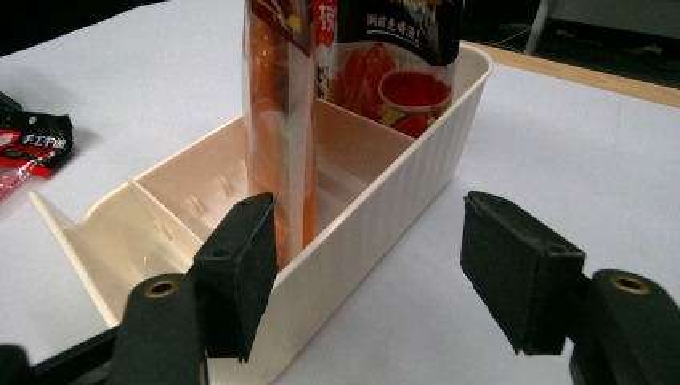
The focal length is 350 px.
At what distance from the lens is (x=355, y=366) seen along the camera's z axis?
0.18m

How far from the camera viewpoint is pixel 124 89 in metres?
0.40

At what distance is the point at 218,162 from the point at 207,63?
240 millimetres

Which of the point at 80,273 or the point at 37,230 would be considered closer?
the point at 80,273

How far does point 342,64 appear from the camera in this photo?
0.23 meters

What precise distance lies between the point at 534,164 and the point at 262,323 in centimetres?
25.4

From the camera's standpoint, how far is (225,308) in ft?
0.23

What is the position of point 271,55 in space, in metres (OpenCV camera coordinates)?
(-0.019, -0.039, 0.099)

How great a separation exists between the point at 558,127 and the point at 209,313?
0.34m

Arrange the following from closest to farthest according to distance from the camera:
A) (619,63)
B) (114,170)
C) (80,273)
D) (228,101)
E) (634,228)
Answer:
1. (80,273)
2. (634,228)
3. (114,170)
4. (228,101)
5. (619,63)

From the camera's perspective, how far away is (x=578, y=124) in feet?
1.02

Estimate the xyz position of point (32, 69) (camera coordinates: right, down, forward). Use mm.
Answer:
(-393, -157, 444)

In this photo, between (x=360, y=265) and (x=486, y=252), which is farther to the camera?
(x=360, y=265)

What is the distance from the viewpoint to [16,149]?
1.030 feet

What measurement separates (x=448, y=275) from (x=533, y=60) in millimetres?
342

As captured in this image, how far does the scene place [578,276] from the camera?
0.223ft

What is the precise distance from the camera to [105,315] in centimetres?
11.1

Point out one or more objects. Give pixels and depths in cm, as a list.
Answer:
- bin (385, 217): 17.9 cm
